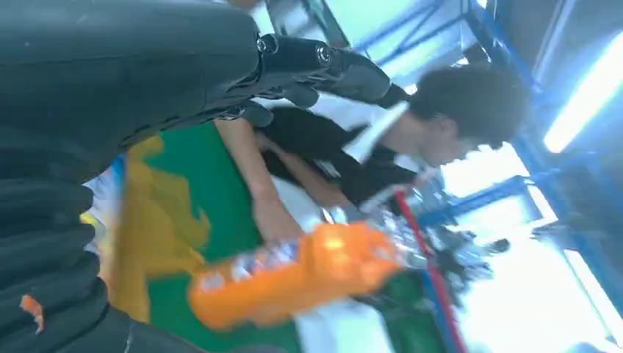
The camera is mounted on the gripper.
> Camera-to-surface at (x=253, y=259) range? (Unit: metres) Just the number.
0.44
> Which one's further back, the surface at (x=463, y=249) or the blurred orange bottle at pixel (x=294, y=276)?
surface at (x=463, y=249)
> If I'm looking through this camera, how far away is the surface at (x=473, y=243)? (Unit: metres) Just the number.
3.01
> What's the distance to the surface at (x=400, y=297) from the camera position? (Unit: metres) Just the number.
2.08
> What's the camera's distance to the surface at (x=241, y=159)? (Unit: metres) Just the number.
0.68
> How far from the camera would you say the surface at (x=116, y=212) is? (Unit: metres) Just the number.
0.38
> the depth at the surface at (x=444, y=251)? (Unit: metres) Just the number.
3.10
